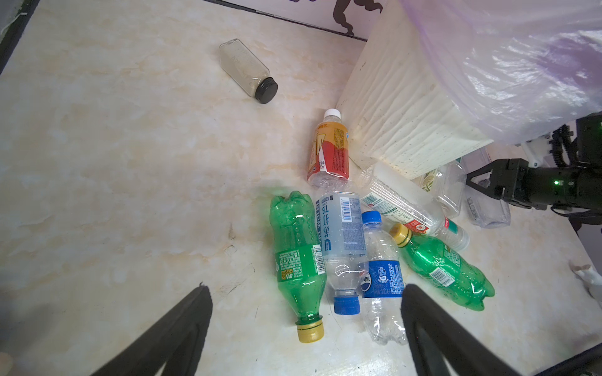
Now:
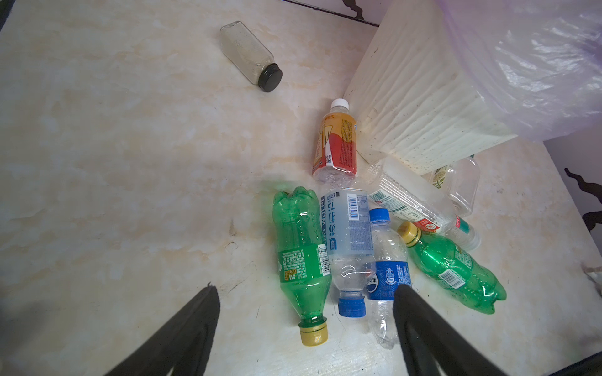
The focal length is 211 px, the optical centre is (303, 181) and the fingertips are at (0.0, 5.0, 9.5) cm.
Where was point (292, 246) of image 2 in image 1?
[288, 247]
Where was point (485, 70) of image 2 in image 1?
[457, 82]
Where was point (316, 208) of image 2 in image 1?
[311, 211]
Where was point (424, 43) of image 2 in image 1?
[405, 58]
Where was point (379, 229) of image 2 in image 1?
[372, 231]
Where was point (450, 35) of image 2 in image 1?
[426, 52]
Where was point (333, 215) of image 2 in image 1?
[327, 217]
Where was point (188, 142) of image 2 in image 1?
[189, 151]
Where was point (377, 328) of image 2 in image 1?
[371, 326]
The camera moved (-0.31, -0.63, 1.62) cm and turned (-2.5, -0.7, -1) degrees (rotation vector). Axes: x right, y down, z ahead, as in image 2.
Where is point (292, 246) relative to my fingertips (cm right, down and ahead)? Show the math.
In image 1: (288, 247)
Lens distortion: small
Without the rotation = (288, 247) rotated by (2.5, 0.7, 1) degrees = (290, 237)
Disparity in y = 237 - 246 = -9 px, too small to triangulate
Depth by eye: about 23.2 cm
Right of the camera: about -1.2 cm
Down from the camera: about 6.7 cm
Offset = (right, down, depth) - fingertips = (-1.2, 6.7, 23.2) - (0.0, 5.0, 9.5) = (-1.2, 1.7, 13.7) cm
Between the fingers? no
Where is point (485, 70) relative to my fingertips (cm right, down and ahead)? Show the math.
In image 1: (457, 82)
Lens distortion: small
Without the rotation = (457, 82) rotated by (2.5, 0.7, 1) degrees = (466, 72)
Disparity in x = 466 - 485 = -19 px
Pixels from centre = 466 - 303 = 163 px
Depth = (focal length * move right - pixels from centre * move ahead) / disparity = (211 * (-0.31) - 163 * 1.62) / (-19) = (-65.41 - 264.06) / (-19) = -329.47 / (-19) = 17.3 cm
Right of the camera: about 15.0 cm
Down from the camera: about -8.6 cm
Offset = (right, down, depth) - fingertips = (15.0, -8.6, 17.3) - (0.0, 5.0, 9.5) = (15.0, -13.6, 7.8) cm
Between the fingers? no
